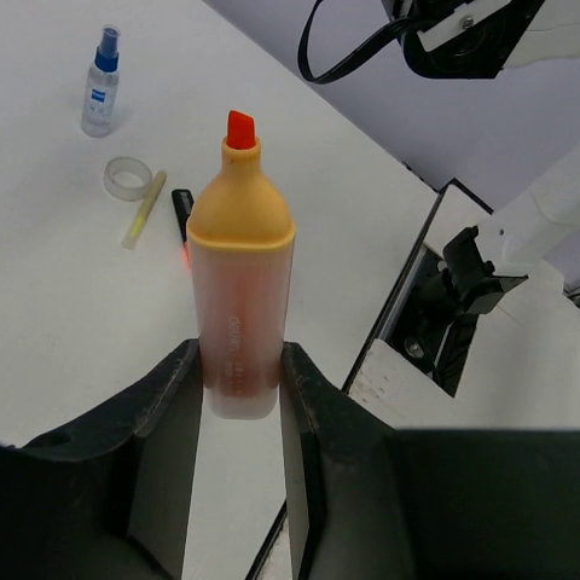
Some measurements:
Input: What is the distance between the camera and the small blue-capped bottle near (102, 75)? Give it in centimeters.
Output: 48.6 centimeters
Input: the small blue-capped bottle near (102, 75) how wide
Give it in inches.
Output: 1.2 inches
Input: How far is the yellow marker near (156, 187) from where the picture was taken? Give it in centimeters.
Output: 55.0 centimeters
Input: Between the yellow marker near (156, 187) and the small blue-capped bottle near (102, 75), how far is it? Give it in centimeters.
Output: 12.8 centimeters
